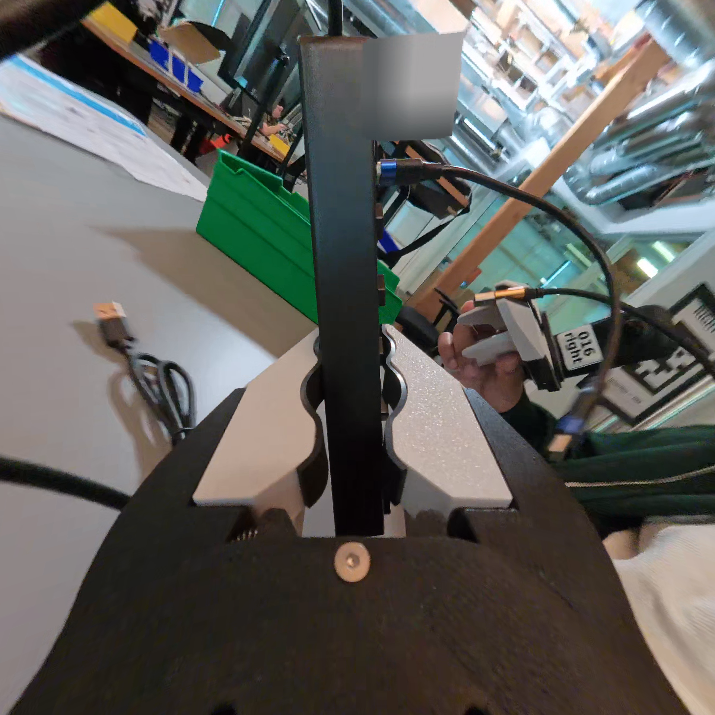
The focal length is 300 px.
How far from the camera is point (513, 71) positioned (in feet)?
11.935

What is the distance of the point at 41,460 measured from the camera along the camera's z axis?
12.5 centimetres

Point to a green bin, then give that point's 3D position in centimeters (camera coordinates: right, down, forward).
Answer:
(263, 232), at (-11.8, -15.6, 37.4)

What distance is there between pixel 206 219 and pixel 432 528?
17.11 inches

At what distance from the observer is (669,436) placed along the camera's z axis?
1.057 ft

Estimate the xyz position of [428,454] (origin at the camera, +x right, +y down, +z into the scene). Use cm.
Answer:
(1.7, 2.4, 7.3)

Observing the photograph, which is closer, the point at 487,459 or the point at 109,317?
the point at 487,459

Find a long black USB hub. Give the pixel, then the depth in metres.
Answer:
[344, 193], 0.085 metres

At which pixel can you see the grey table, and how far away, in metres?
[58, 251], 0.215 metres

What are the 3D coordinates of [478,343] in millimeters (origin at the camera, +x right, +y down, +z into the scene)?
(99, -11, 244)

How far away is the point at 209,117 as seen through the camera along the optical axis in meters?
2.319

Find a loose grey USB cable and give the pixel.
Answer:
(112, 325)

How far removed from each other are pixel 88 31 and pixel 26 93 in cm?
210.6

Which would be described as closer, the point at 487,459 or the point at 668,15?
the point at 487,459

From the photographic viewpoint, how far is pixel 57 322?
0.576 feet

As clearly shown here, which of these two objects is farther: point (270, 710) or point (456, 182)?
point (456, 182)

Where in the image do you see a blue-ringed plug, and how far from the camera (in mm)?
[402,172], 108 mm

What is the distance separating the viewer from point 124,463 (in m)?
0.144

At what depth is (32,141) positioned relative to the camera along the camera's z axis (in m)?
0.303

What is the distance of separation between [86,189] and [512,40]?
16.086 ft

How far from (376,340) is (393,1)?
567.7cm

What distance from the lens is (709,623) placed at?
0.183 m
